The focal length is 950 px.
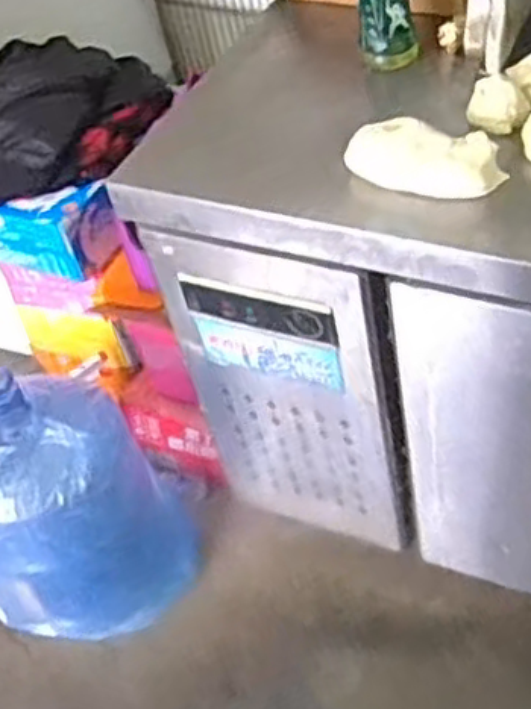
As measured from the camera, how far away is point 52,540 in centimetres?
137.8

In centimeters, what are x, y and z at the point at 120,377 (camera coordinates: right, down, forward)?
(-24.6, 4.1, 169.5)

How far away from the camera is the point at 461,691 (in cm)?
139.8

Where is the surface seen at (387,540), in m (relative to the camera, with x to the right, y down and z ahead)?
(0.181, 0.273, 1.382)

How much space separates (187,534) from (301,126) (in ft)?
2.626

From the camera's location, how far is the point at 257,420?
1.317 m

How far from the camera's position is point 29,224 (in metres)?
1.464

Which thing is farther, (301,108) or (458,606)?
(458,606)

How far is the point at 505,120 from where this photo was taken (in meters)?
0.983

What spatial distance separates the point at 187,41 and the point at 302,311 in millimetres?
992

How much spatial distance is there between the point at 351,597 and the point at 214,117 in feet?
2.755

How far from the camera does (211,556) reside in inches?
66.83

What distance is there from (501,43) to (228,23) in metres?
0.905

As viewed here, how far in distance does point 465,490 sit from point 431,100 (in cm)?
49.7

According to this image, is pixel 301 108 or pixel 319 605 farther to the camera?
pixel 319 605

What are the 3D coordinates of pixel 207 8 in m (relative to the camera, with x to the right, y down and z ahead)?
(-0.106, -0.655, 1.820)

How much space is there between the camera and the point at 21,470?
4.447 ft

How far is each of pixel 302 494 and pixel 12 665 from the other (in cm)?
59.7

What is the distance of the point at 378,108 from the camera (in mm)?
1119

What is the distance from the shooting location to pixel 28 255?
4.968 feet
